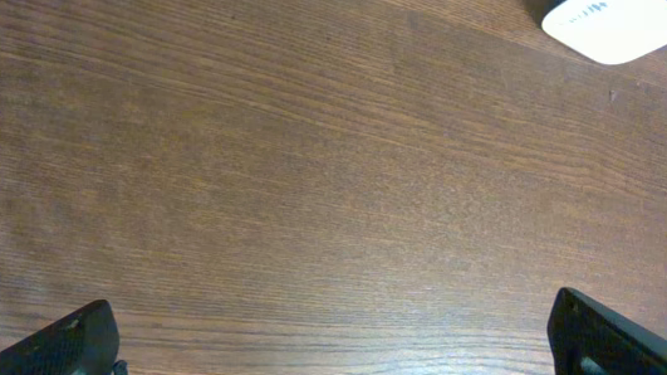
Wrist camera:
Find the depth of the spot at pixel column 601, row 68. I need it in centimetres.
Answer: Depth: 36.4 centimetres.
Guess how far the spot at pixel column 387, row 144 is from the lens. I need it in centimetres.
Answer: It's roughly 30.5 centimetres from the lens.
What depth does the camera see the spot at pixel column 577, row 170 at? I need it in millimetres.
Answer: It's roughly 354 millimetres from the lens.
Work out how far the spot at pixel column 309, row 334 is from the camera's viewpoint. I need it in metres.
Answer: 0.287 metres or so.
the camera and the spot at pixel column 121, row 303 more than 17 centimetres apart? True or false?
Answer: True
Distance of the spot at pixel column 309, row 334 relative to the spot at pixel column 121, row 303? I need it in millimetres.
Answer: approx 125 millimetres
